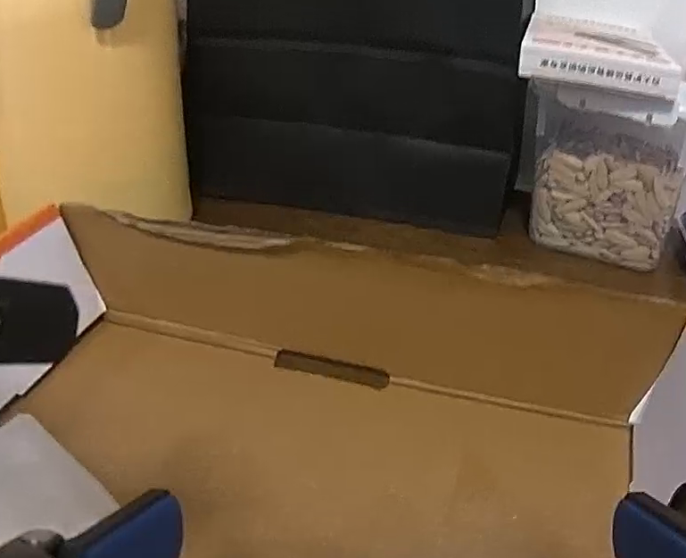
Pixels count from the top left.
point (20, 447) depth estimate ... 20.4 centimeters
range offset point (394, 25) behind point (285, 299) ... 10.9 centimeters
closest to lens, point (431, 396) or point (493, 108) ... Point (431, 396)
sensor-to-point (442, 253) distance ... 45.4 centimeters
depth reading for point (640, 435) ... 26.9 centimeters
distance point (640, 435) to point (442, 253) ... 21.4 centimeters
